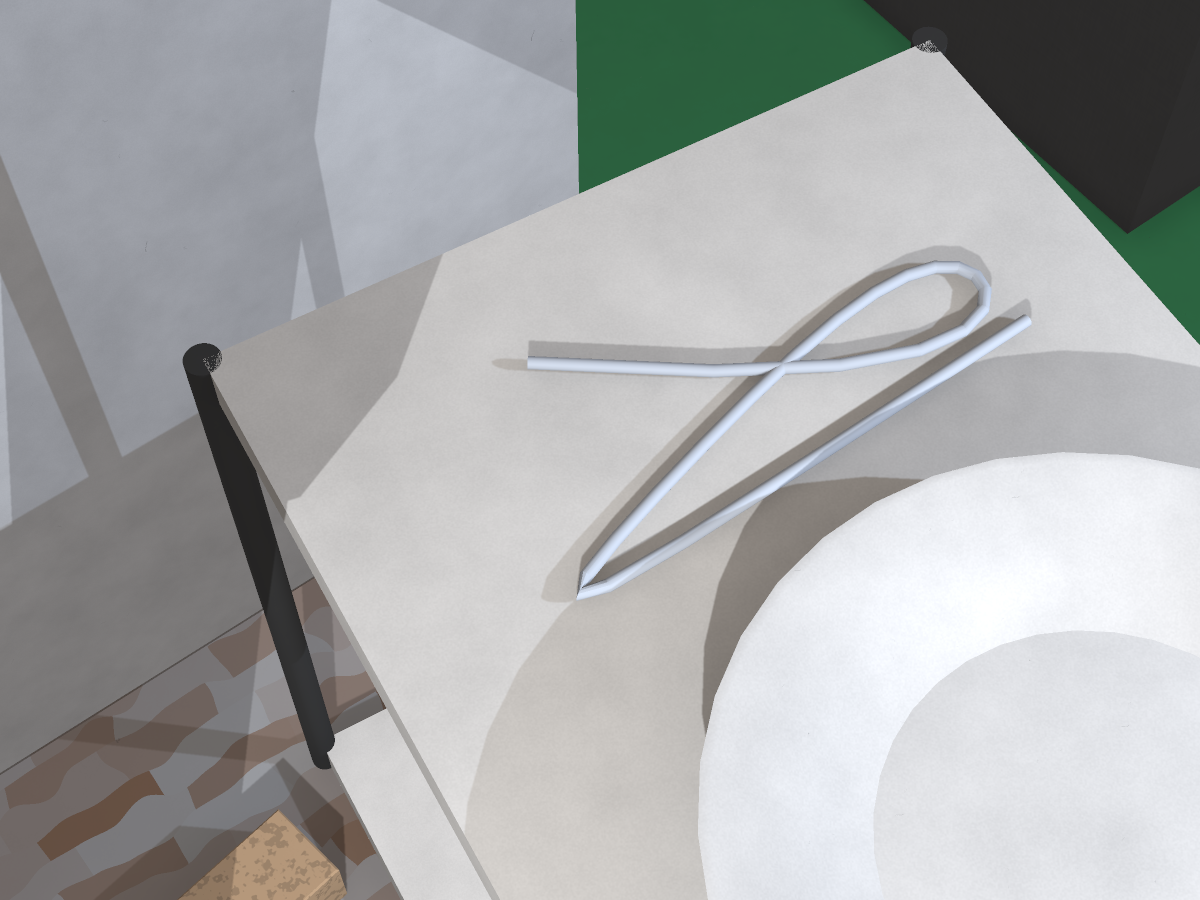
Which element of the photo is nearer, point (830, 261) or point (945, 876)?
point (945, 876)

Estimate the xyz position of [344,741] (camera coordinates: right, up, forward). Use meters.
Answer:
(-0.111, -0.127, 0.848)

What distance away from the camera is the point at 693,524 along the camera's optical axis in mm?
567

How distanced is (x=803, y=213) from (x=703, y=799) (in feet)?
0.702

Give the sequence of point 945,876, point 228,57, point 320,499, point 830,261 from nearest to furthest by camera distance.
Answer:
point 945,876 → point 320,499 → point 830,261 → point 228,57

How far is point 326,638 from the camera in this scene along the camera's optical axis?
2.932 feet

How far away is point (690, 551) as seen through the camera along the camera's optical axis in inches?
22.15

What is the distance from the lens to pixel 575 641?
54.7 cm

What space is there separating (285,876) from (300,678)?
0.287ft

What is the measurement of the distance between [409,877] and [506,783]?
30.9cm

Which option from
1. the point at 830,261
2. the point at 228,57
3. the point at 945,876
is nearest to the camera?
the point at 945,876

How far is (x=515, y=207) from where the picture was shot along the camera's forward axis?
1283 millimetres

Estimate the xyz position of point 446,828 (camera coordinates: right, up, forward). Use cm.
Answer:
(-6.5, -16.1, 82.7)

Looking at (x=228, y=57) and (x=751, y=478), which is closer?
(x=751, y=478)

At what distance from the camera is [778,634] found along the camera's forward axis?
1.724 feet

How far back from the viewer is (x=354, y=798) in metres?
0.835

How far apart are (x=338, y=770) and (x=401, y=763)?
27mm

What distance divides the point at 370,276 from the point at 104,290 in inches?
7.89

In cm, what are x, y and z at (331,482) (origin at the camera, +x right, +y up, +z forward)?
(-7.9, -1.0, 57.5)

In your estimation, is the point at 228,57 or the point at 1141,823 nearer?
the point at 1141,823

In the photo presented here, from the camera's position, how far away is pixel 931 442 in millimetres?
582

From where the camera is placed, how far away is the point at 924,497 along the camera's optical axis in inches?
21.51

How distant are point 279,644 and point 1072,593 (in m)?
0.333
